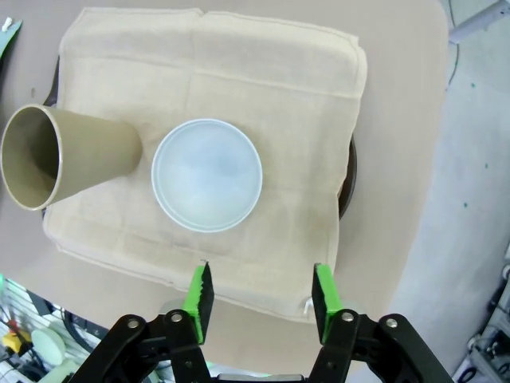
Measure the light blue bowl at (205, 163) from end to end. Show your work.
True span: about 13.2 cm
Endpoints: (207, 119), (207, 231)
Span in pixels = 231 - 119 = 112 px
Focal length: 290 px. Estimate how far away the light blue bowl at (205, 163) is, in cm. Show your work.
Depth = focal length * true span / span in pixels = 290 * 13.2 / 112 = 34.2 cm
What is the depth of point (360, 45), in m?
0.284
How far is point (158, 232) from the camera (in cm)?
37.6
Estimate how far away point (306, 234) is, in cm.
33.7
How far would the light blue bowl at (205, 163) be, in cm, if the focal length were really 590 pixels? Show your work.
Depth = focal length * true span / span in pixels = 590 * 13.2 / 112 = 69.5 cm
